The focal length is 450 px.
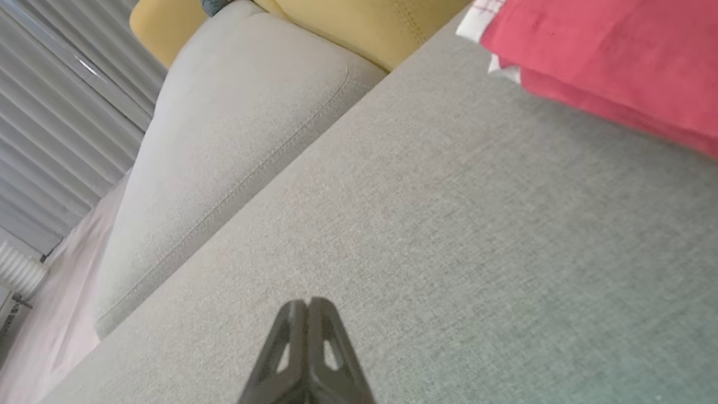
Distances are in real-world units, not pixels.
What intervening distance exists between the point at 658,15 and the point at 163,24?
106.83 inches

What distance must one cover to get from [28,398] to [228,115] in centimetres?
173.0

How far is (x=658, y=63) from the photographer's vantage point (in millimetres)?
139

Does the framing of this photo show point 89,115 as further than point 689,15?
Yes

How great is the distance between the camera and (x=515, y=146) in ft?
0.695

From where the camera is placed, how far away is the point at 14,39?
3069 millimetres

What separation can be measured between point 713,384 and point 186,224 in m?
0.568

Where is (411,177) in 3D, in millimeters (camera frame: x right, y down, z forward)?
(26, -12, 243)

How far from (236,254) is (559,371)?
9.26 inches

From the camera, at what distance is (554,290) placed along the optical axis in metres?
0.153

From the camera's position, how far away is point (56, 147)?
3392 mm

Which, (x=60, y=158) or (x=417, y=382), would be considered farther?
(x=60, y=158)

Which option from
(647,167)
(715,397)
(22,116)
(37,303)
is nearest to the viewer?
(715,397)

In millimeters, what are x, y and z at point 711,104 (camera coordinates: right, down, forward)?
(88, -24, 128)

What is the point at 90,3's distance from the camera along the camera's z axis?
124.73 inches

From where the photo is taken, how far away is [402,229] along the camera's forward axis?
21.7 cm

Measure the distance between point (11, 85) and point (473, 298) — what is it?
403.3 cm

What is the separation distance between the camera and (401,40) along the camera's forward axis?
1.789 feet

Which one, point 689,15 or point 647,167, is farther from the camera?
point 647,167

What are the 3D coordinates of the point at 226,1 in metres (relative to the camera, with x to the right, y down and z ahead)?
(-0.617, -0.920, 2.203)

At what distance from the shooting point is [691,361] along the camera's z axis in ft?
0.391

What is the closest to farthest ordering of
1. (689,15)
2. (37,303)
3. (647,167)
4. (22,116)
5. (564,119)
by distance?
(689,15), (647,167), (564,119), (37,303), (22,116)

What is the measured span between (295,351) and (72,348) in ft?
6.670
